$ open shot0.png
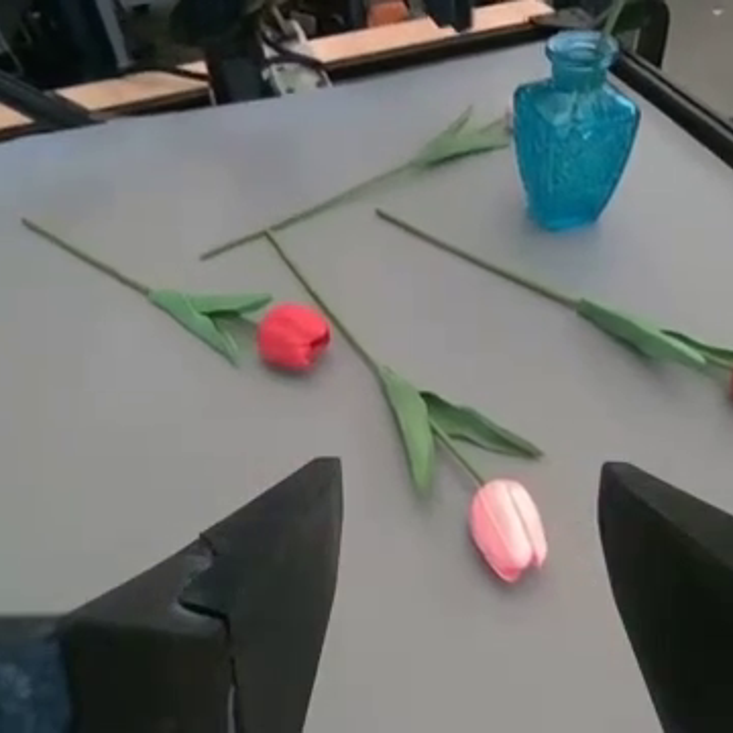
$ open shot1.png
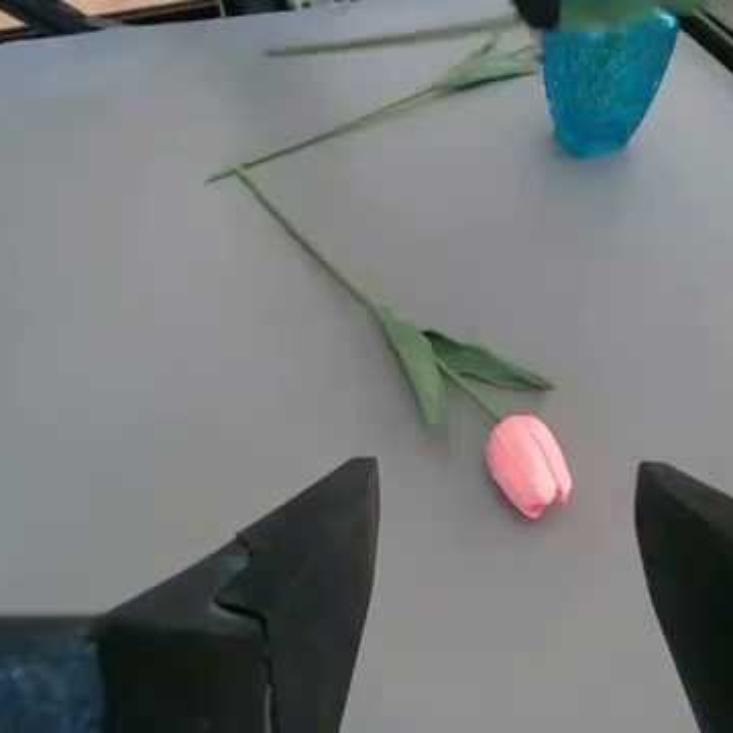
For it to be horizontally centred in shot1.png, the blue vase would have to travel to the left.
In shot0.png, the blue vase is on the right.
